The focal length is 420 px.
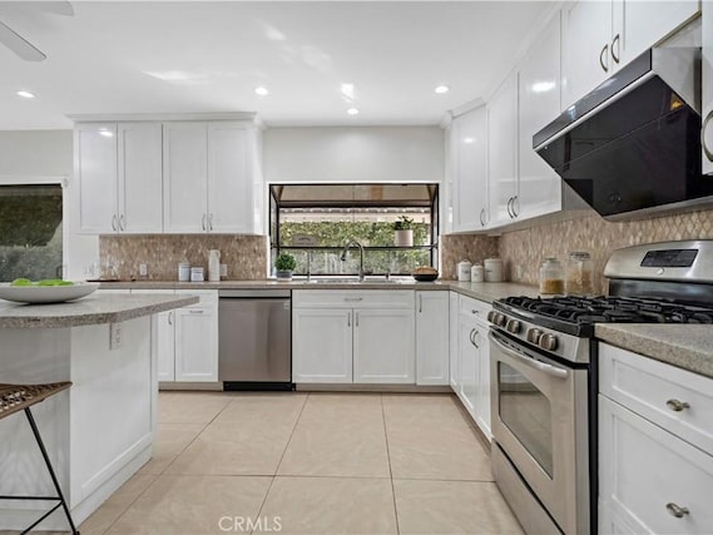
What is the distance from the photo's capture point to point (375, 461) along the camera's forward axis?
233 cm

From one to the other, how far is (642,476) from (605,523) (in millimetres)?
272

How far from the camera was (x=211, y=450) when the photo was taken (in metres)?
2.46

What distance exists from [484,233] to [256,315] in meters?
2.28

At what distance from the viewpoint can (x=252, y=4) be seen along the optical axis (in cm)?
220

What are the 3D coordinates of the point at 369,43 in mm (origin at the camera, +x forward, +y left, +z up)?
(2579, -76, 1382)

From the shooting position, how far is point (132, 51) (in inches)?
105

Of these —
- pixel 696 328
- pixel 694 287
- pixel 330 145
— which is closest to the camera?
pixel 696 328

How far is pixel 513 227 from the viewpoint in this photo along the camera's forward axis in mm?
3318

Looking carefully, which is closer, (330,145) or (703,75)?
(703,75)

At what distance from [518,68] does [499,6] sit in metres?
0.56

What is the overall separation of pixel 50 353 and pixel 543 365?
190 centimetres

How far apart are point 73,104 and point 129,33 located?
5.11 feet

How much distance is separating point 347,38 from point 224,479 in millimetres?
2570

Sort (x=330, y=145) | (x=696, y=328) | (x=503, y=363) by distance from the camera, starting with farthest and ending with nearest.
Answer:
(x=330, y=145)
(x=503, y=363)
(x=696, y=328)

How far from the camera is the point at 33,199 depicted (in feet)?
14.1

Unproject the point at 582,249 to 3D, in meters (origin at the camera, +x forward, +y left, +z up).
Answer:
(2.57, -1.38, 0.11)

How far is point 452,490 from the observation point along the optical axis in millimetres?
2035

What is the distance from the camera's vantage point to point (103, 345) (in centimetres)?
189

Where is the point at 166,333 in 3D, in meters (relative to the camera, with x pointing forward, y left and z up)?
(3.60, 1.65, -0.57)

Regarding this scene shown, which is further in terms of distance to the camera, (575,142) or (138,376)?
(138,376)

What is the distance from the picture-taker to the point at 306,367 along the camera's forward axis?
11.7 ft

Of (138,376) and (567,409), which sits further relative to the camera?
(138,376)
